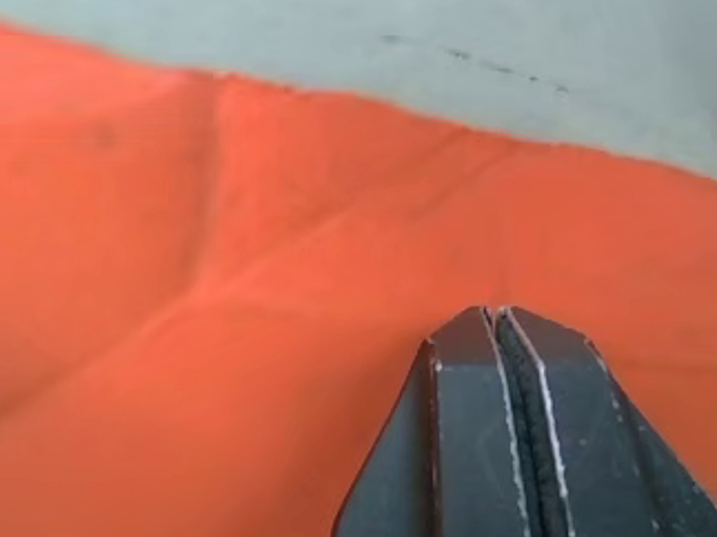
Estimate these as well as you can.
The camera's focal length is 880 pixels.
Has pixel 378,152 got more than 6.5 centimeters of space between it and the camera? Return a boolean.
true
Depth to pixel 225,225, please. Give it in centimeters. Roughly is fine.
11 centimeters
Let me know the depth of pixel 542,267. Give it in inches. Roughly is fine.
4 inches
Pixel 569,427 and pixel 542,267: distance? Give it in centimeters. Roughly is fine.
5 centimeters
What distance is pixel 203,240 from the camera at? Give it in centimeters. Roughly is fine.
10 centimeters
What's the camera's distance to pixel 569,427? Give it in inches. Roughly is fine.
3 inches
